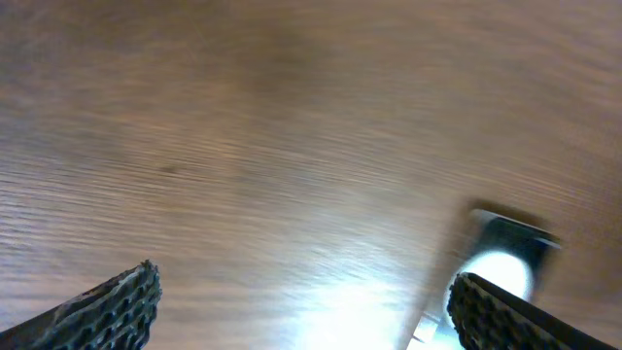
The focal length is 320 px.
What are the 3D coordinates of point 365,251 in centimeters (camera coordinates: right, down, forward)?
(2.8, 3.9, 16.5)

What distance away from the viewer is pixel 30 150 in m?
0.110

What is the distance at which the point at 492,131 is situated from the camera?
0.566 feet

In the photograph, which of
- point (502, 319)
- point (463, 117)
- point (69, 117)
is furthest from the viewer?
point (463, 117)

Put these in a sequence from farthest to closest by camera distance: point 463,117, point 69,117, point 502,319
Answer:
point 463,117
point 69,117
point 502,319

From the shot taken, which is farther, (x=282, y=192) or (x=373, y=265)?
(x=373, y=265)

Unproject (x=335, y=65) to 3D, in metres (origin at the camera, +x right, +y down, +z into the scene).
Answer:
(0.010, -0.048, 0.137)

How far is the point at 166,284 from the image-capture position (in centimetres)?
13.6

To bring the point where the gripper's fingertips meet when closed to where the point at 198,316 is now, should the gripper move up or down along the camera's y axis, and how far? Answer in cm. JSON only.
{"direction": "down", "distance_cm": 3.1}

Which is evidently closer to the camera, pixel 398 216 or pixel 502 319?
pixel 502 319

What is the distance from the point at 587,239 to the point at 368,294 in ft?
0.569

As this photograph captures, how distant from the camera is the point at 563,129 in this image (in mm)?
189

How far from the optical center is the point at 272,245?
148 mm

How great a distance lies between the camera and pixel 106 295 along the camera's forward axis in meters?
0.074

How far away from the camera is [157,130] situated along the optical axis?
0.121m

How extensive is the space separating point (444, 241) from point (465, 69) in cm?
9.4

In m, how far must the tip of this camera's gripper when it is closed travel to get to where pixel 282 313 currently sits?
0.073

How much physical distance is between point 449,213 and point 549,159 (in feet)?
0.251

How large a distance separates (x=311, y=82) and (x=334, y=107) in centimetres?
1.5

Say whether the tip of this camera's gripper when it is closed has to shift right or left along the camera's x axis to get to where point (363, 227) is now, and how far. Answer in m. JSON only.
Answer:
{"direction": "right", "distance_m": 0.028}

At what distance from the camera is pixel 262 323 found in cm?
15.6

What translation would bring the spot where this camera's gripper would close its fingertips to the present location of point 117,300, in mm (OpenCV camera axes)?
(-46, -4, -20)

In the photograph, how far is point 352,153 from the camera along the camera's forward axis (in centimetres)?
14.9

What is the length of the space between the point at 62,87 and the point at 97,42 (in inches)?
0.79

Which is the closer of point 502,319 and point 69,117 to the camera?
point 502,319

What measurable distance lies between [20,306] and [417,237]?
179mm

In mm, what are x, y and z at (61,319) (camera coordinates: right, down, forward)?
(-50, 29, 63)
